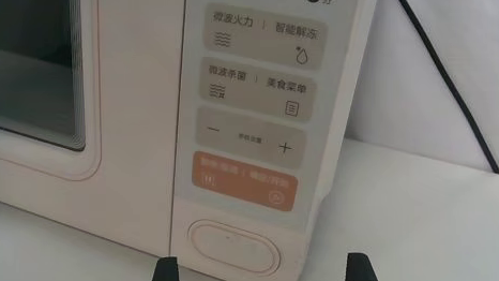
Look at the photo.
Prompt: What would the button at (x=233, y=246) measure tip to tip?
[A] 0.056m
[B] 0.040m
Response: [A]

